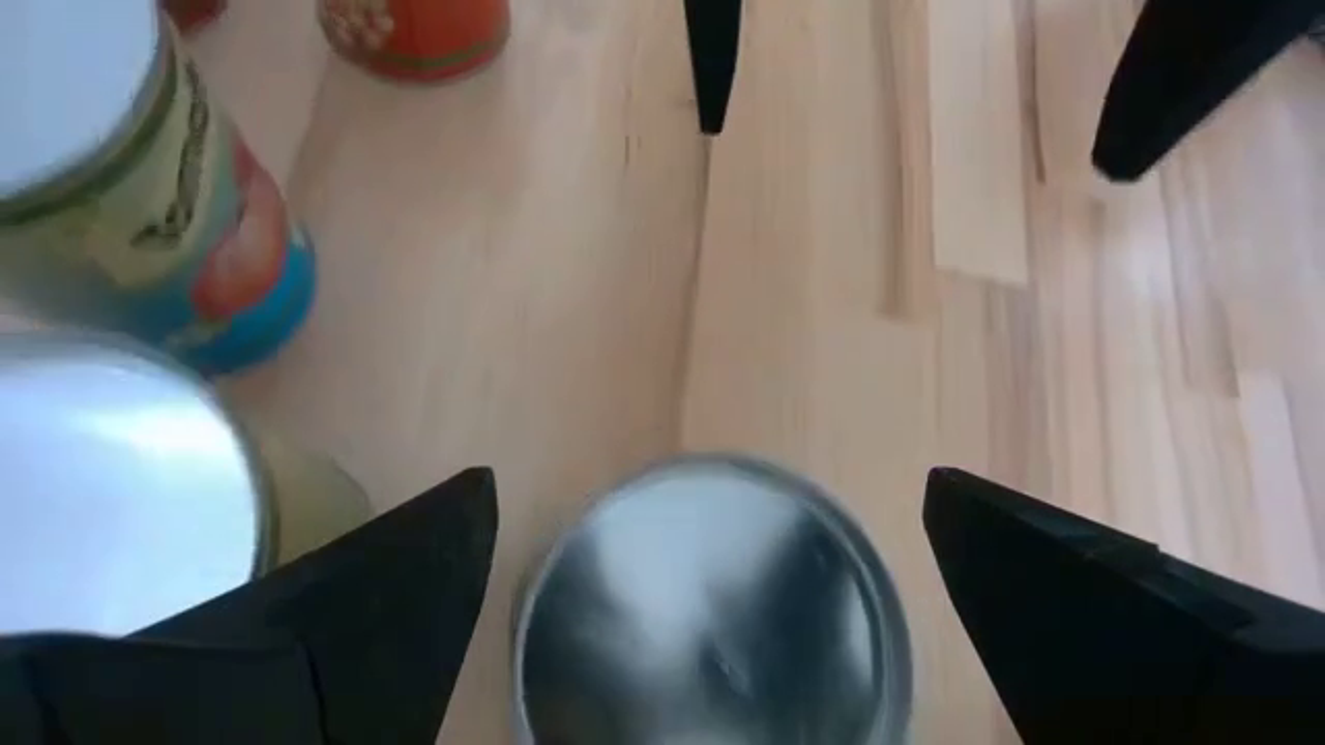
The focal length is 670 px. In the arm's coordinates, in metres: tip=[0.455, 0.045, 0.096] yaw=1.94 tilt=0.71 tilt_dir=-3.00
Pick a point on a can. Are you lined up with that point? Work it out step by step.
Can: pixel (417, 40)
Where the gripper would land if it went straight down: (622, 546)
Offset right in the picture ≈ -0.077 m
Offset up in the picture ≈ 0.158 m
Picture right, in the arm's axes = (cos(yaw), sin(yaw)) = (cos(1.94), sin(1.94)) = (-0.361, 0.933)
Picture up, in the arm's axes = (-sin(yaw), cos(yaw)) = (-0.933, -0.361)
Move = offset right × picture right + offset up × picture up = -0.077 × (-0.361, 0.933) + 0.158 × (-0.933, -0.361) = (-0.120, -0.129) m
Target = tip + move = (0.455, 0.045) + (-0.120, -0.129) = (0.335, -0.084) m
Length of the move = √((-0.120)² + (-0.129)²) = 0.176 m
Lined up (within 0.02 m)? 0.176 ≥ 0.02, so no
